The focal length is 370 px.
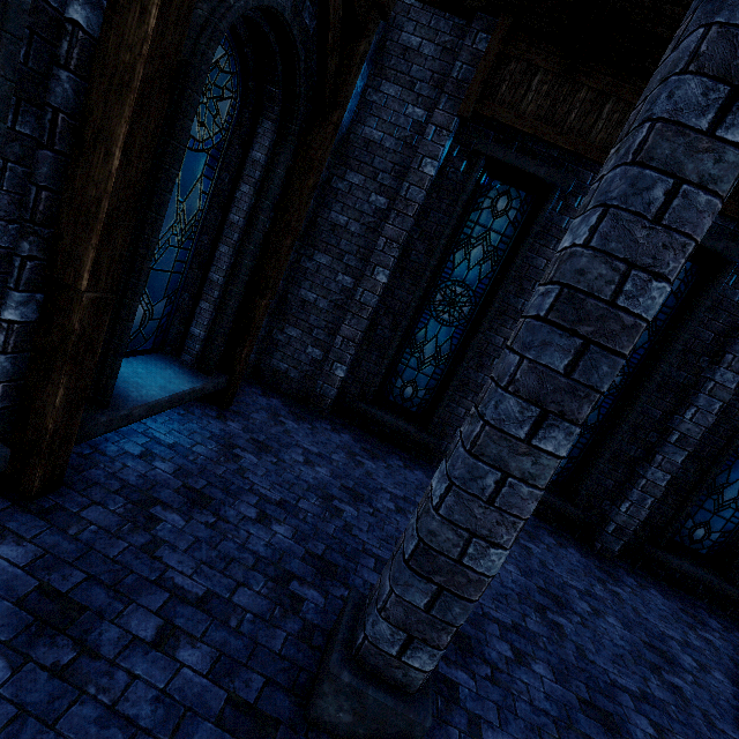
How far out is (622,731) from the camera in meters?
3.47

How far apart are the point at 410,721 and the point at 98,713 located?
5.94ft

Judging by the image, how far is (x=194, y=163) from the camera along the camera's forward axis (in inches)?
163

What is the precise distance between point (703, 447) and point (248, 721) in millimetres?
7866

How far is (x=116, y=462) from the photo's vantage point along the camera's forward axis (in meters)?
3.87

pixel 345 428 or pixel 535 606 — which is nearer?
pixel 535 606

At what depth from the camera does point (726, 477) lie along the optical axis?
22.0 ft

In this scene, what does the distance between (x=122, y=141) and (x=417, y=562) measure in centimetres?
326

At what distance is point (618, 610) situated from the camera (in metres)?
5.38

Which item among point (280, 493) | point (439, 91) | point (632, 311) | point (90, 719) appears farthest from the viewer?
point (439, 91)

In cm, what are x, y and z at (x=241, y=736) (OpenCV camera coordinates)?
(-78, 224, 226)

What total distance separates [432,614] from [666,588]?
7.24 meters

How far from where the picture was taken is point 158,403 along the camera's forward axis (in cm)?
420

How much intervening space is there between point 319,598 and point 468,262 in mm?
5844

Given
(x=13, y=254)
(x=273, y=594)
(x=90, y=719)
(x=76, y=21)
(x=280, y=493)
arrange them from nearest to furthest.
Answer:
1. (x=90, y=719)
2. (x=76, y=21)
3. (x=13, y=254)
4. (x=273, y=594)
5. (x=280, y=493)

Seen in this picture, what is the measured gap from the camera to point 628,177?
1743 mm

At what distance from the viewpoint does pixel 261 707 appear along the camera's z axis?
243 centimetres

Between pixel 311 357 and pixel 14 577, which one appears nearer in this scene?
pixel 14 577

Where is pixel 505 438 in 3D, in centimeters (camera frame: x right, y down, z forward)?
(74, 37, 201)

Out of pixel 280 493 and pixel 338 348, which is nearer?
pixel 280 493

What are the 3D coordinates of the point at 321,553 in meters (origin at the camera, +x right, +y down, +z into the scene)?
(-0.51, 1.95, 3.92)

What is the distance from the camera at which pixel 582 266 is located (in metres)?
1.83

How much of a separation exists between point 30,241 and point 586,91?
736cm
